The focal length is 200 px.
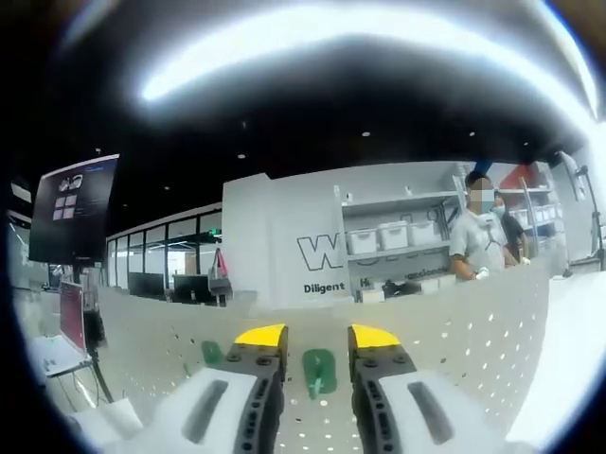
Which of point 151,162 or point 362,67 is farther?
point 151,162

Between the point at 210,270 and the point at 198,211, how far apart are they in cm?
181.9

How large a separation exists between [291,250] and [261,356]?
2.676 m

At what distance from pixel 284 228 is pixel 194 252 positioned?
92.17 inches

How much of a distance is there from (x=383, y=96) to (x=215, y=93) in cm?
167.4

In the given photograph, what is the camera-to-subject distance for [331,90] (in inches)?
61.84

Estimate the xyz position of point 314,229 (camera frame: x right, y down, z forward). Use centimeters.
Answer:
(-0.1, -4.2, 274.6)

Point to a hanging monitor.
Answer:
[74, 203]

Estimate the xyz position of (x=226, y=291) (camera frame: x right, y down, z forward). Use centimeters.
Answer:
(-119.4, 80.6, 245.0)

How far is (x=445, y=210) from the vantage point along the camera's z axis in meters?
2.484

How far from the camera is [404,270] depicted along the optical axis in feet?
7.697

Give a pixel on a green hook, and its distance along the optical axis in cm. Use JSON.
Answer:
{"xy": [319, 367], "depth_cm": 13.3}

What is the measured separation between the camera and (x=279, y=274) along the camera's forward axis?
8.789 feet

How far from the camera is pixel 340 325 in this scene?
0.138 metres

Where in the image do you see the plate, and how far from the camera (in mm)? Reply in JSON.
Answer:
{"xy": [454, 350], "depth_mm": 117}

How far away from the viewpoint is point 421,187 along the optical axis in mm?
2634

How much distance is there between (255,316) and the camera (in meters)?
0.149

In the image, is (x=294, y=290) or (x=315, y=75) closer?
(x=315, y=75)

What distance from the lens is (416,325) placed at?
0.420ft
